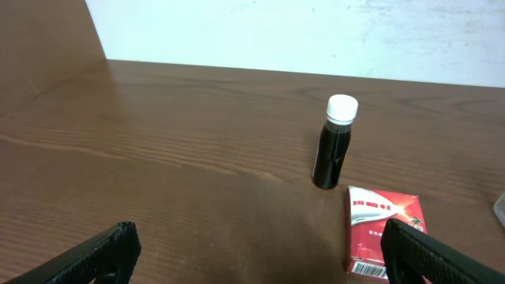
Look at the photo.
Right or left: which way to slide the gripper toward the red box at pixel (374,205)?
Right.
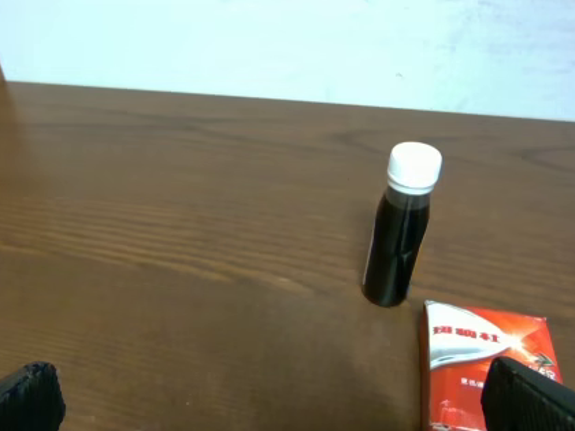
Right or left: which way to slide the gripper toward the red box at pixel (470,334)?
Right.
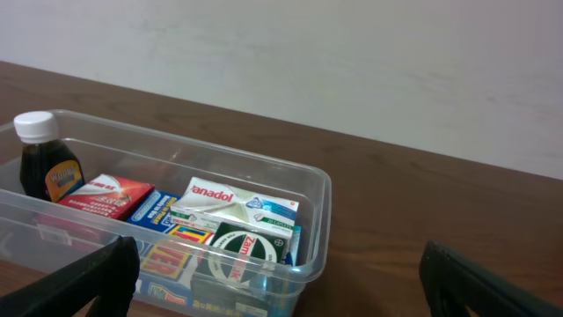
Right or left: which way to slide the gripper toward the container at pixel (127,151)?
Left.
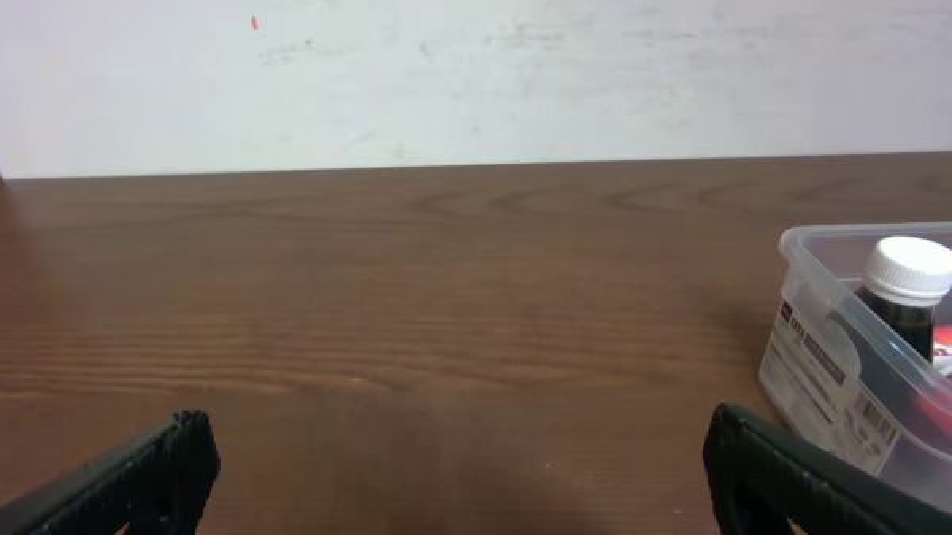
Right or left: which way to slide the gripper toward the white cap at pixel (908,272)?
Right.
